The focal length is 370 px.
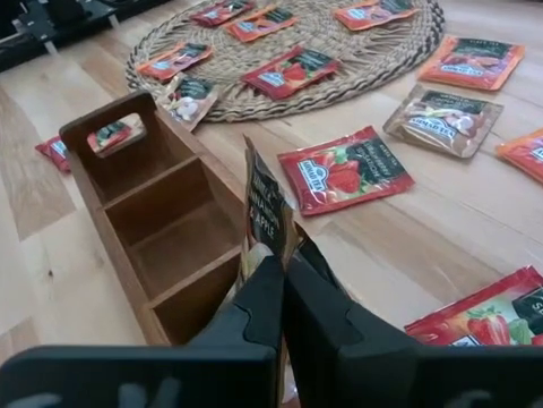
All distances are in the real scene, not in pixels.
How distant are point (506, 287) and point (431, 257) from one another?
0.118ft

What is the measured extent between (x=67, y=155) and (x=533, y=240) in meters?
0.29

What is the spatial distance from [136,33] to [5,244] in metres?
0.39

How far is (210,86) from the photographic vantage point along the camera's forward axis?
0.34m

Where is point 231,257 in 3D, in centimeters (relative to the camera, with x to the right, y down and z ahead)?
(-1.8, 2.4, 16.5)

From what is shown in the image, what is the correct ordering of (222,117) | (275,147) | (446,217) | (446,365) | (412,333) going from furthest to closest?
(222,117) → (275,147) → (446,217) → (412,333) → (446,365)

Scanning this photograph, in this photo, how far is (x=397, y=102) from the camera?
0.32 meters

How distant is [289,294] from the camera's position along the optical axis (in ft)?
0.29

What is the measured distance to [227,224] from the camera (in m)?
0.23

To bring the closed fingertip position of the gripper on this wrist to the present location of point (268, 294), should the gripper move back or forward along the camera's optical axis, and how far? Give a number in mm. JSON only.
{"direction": "back", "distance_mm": 29}

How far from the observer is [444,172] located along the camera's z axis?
250 mm

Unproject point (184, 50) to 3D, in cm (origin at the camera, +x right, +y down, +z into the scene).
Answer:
(-10.3, -18.2, 43.1)

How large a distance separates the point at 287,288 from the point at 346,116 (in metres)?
0.25

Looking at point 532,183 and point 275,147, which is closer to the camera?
point 532,183

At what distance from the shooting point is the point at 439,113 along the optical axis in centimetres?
28.3

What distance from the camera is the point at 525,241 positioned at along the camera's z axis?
20.7 centimetres

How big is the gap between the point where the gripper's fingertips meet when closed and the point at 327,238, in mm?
121

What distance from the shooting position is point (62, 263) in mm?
243

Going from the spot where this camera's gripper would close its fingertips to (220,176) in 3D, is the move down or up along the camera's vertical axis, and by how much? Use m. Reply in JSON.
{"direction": "up", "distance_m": 0.035}

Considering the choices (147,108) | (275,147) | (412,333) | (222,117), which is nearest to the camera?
(412,333)

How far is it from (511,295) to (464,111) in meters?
0.15

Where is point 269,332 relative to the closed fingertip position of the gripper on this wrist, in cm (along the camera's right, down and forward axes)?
(-0.3, 0.3, -4.6)

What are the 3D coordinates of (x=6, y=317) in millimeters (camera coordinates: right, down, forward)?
(-167, 71, 218)

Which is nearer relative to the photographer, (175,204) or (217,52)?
(175,204)

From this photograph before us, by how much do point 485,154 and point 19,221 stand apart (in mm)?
349

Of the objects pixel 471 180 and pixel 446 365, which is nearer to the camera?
pixel 446 365

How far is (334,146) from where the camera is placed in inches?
11.12
